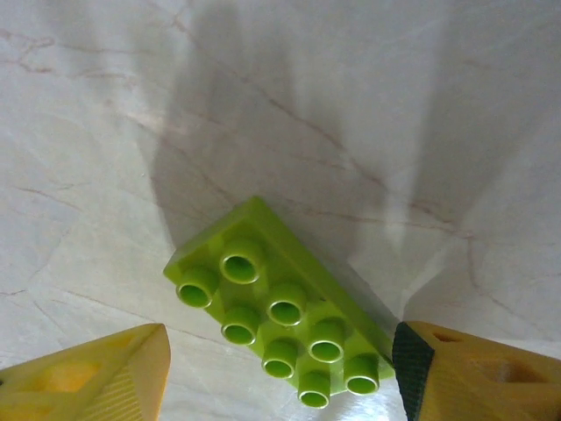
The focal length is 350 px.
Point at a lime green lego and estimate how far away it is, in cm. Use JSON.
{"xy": [246, 271], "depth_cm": 8.0}
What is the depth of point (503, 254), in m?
0.080
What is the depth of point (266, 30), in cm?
6.3
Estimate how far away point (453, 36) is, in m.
0.059
